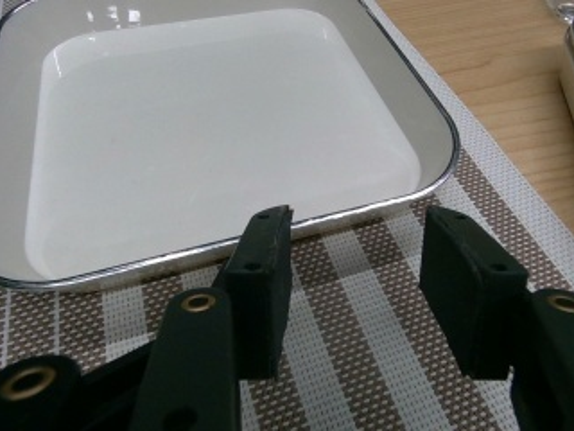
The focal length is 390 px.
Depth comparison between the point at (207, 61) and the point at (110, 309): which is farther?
point at (207, 61)
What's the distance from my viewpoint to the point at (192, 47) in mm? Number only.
190
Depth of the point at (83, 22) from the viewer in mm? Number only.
196
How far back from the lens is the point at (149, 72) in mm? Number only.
180
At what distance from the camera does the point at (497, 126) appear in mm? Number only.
157
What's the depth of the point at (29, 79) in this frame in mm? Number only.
171
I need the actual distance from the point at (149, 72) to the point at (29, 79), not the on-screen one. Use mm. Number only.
47
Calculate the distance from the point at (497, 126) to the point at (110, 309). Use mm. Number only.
159
